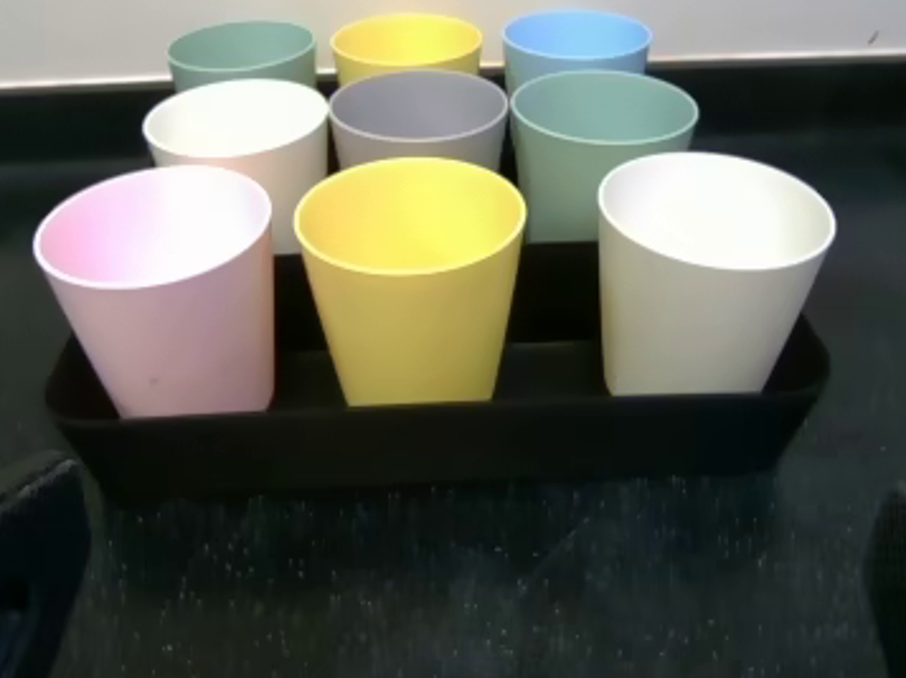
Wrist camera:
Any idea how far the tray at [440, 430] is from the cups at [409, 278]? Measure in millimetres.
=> 61 millimetres.
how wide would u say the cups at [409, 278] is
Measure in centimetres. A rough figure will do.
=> 6 centimetres.
